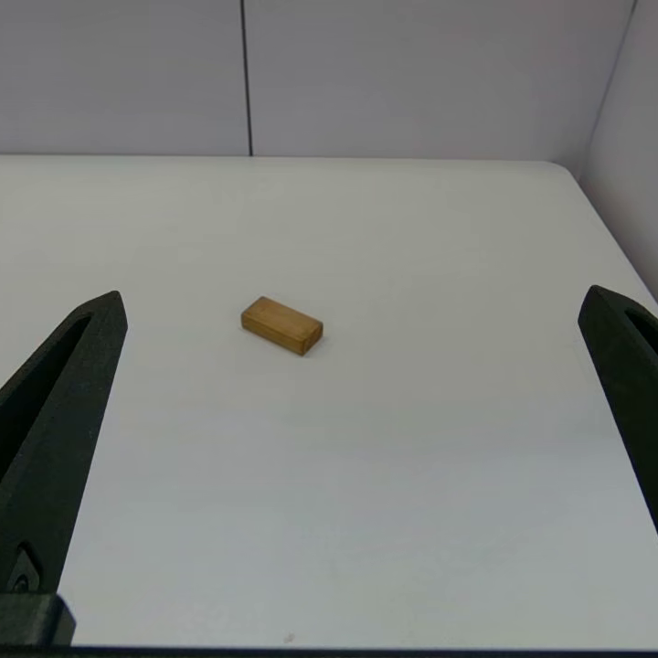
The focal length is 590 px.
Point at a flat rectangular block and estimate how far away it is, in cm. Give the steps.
Position in the image: (281, 325)
Endpoints: (245, 309), (317, 341)
Apparent span = sqrt((317 - 245)^2 + (341 - 309)^2) = 79 px
True span ≈ 6.2 cm
Distance = focal length * true span / apparent span = 590 * 6.2 / 79 = 46.3 cm
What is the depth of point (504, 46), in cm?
60.9
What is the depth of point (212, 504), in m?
0.34
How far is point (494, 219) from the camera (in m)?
0.59
